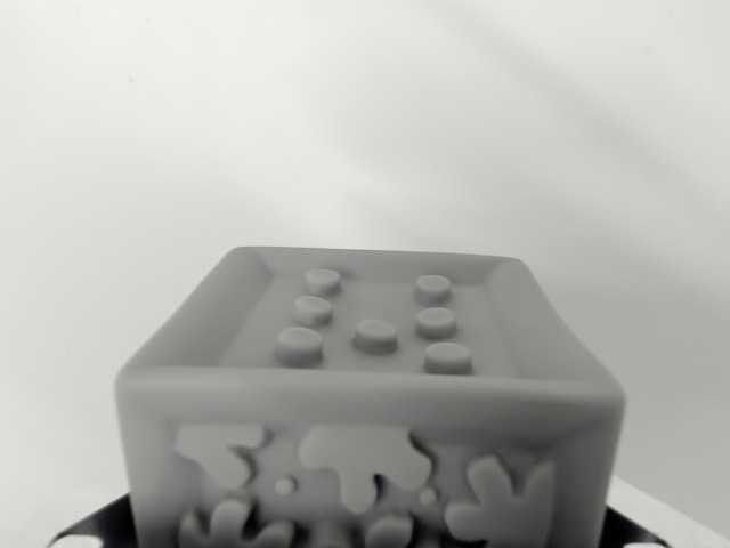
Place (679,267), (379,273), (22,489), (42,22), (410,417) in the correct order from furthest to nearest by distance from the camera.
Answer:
(22,489) > (679,267) > (42,22) > (379,273) > (410,417)

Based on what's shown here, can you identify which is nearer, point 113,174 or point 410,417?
point 410,417

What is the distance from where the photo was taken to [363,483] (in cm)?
7.7

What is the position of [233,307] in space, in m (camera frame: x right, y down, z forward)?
(-0.023, 0.005, 0.094)

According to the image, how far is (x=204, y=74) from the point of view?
0.19 m

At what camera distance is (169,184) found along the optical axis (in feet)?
0.66

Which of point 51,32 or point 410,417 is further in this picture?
point 51,32

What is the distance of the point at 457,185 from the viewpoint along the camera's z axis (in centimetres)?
20.1

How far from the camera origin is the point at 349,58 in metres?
0.19

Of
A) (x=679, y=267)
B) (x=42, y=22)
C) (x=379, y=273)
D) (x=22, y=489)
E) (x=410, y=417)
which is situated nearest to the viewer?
(x=410, y=417)

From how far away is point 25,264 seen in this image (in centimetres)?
20.8

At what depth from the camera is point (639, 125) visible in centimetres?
19.6

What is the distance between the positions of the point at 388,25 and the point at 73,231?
0.13 metres

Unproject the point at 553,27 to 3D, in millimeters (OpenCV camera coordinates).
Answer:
(58, -80, 188)

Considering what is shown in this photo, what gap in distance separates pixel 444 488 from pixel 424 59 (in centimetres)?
15.0

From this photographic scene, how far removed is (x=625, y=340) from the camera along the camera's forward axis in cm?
21.7

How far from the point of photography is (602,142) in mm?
197

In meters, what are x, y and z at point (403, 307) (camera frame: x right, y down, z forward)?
(0.005, 0.005, 0.100)

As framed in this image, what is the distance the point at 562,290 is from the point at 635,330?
0.03 metres

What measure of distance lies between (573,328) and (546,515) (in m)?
0.15

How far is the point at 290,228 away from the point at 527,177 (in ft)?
0.28

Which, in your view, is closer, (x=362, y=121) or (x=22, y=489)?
(x=362, y=121)
